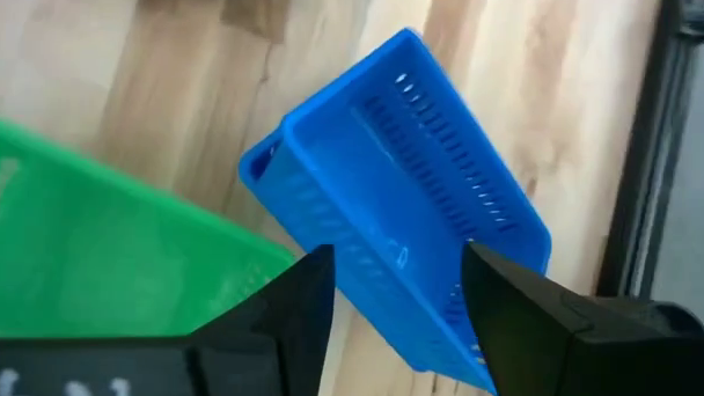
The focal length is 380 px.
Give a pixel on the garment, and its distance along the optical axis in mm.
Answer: I can't spot any garment.
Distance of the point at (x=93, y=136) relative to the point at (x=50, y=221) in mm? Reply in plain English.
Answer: The 3D distance between the point at (x=50, y=221) and the point at (x=93, y=136) comes to 51 mm.
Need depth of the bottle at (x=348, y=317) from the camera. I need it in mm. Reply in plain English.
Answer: I can't tell, because I don't see any bottle.
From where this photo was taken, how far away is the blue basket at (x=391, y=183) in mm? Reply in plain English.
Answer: From the lens, the blue basket at (x=391, y=183) is about 260 mm away.
